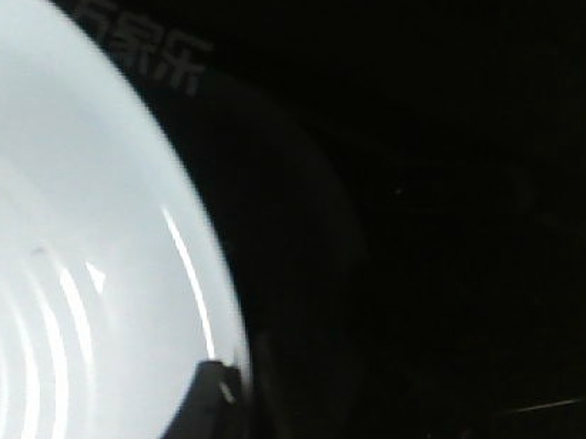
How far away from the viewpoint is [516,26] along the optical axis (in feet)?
0.563

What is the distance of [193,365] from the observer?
4.99 inches

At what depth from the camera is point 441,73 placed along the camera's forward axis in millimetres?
174

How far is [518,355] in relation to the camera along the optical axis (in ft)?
0.566

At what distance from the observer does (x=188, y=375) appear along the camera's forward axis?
0.419ft

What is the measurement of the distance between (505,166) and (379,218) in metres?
0.032

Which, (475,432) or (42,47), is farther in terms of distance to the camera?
(475,432)

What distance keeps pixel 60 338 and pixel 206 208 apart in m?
0.059

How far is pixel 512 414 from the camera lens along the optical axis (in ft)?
0.568

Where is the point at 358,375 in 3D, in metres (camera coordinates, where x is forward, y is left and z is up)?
(0.179, -0.016, -0.039)

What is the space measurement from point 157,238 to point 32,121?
0.110ft

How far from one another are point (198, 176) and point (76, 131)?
0.058 metres

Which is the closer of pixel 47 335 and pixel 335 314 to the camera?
pixel 47 335

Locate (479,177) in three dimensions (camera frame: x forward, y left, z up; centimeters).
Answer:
(17.3, -4.4, 1.0)

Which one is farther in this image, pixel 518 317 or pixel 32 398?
pixel 518 317

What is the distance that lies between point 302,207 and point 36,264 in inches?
2.76

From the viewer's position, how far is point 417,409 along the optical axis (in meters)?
0.177

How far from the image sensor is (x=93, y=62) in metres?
0.124

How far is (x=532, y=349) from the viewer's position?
172 millimetres

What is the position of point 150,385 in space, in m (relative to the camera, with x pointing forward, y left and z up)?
(0.132, 0.027, -0.032)
